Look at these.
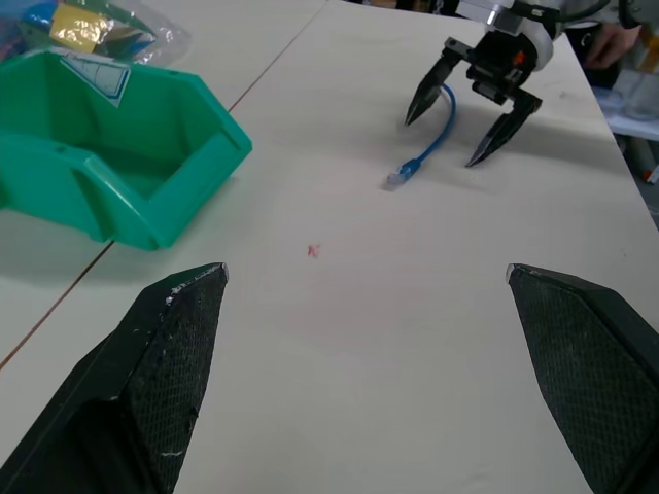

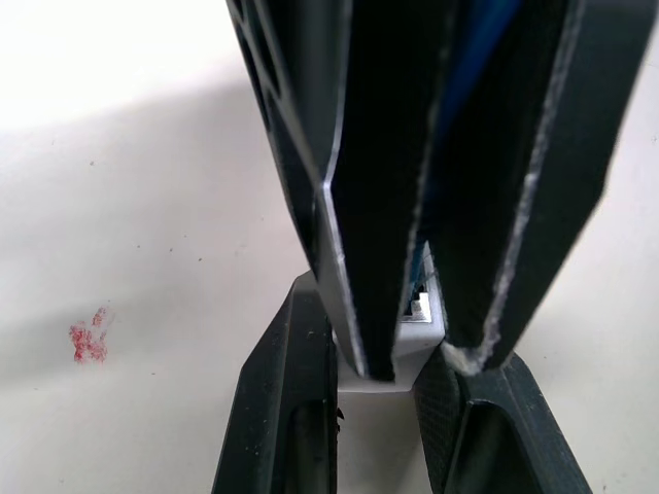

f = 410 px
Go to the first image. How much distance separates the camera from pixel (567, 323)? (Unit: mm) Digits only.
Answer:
77
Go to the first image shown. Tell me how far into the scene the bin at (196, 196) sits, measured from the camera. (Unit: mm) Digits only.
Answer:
266
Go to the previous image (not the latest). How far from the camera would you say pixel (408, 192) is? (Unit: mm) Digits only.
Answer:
323
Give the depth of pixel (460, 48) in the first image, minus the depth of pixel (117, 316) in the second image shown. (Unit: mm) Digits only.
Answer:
249
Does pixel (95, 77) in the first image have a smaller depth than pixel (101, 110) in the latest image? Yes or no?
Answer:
No.
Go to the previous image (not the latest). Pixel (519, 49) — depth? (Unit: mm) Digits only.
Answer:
325
